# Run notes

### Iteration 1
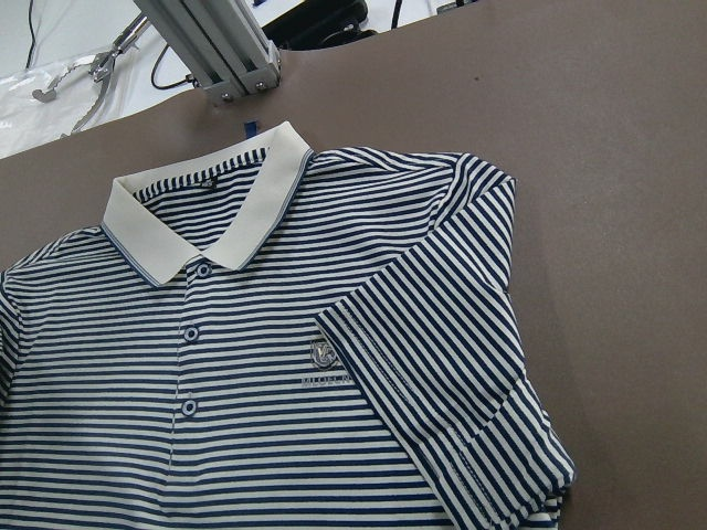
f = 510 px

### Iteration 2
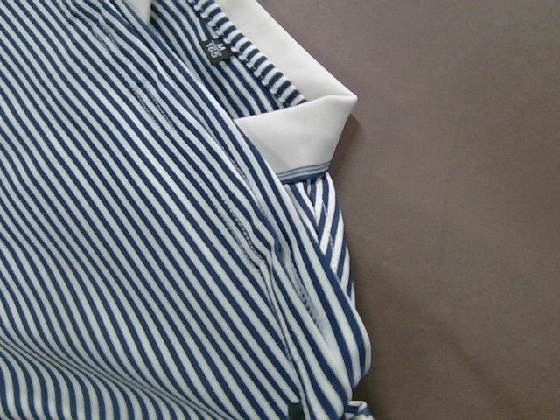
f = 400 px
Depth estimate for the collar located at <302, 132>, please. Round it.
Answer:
22 centimetres.
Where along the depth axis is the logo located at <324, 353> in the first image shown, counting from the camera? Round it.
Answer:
33 centimetres.
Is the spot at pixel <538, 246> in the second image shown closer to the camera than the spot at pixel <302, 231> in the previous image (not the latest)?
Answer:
Yes.
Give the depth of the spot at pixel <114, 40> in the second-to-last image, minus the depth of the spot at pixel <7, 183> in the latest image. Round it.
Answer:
49 centimetres.
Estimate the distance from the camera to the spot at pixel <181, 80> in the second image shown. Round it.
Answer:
23 centimetres.
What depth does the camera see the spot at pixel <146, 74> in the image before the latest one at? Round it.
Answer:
69 centimetres.
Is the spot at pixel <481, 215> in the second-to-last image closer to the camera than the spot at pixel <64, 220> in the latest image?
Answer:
No.
